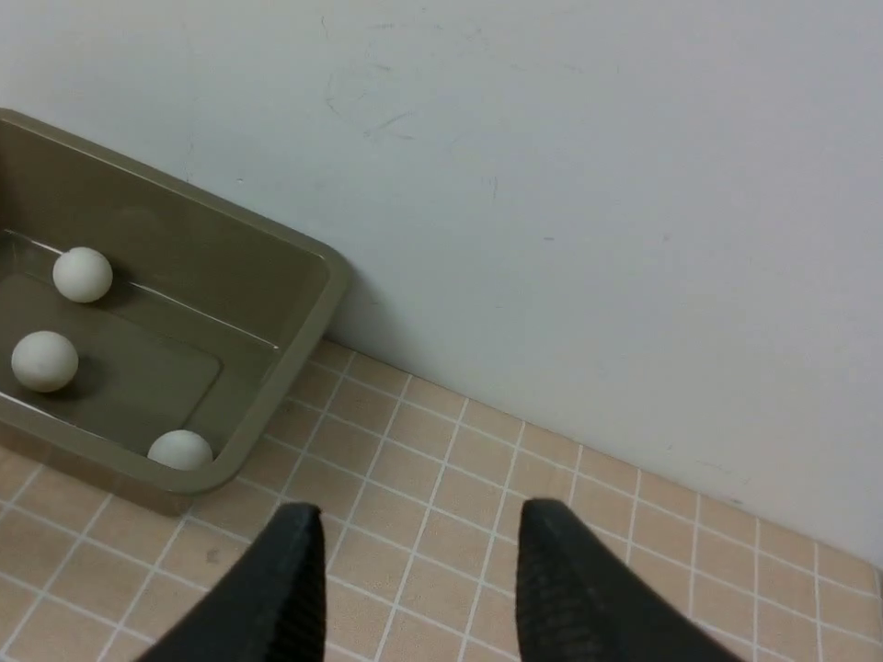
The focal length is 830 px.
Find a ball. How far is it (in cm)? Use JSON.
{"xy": [44, 359], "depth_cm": 53.9}
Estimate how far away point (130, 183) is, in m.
0.599
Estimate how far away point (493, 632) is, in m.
0.536
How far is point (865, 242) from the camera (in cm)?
48.2
